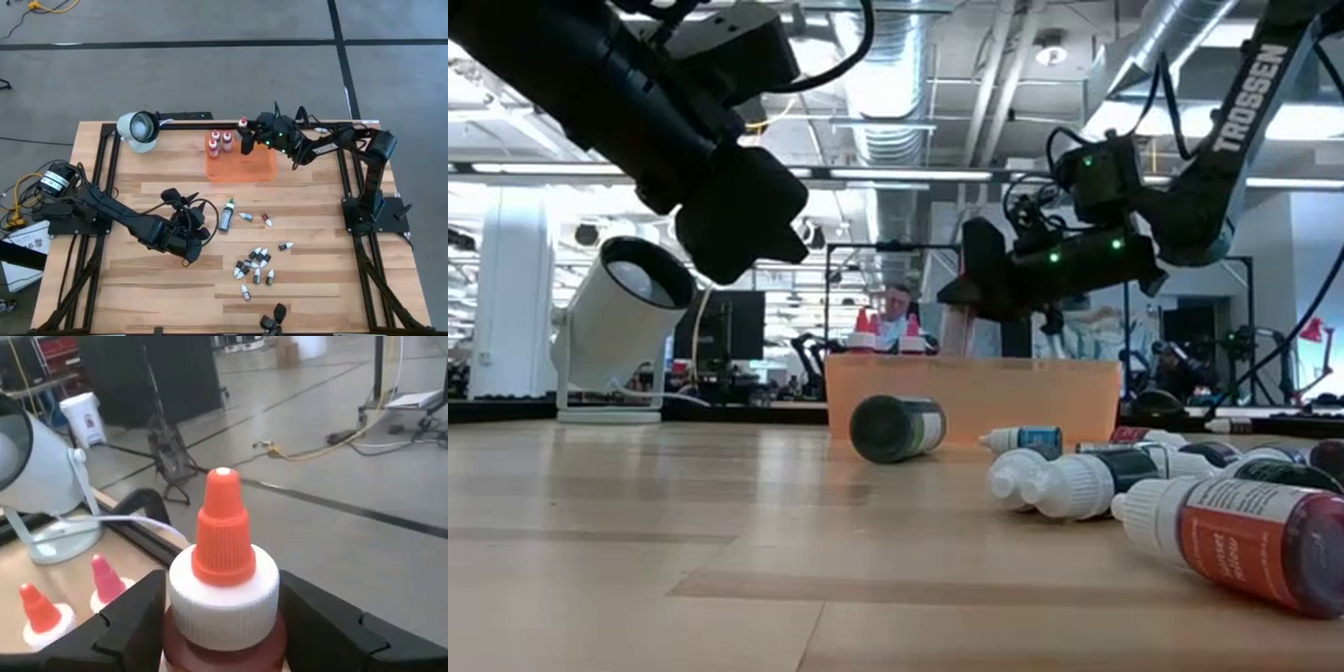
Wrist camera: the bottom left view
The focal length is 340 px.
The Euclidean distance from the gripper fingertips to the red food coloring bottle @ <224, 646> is 3cm.
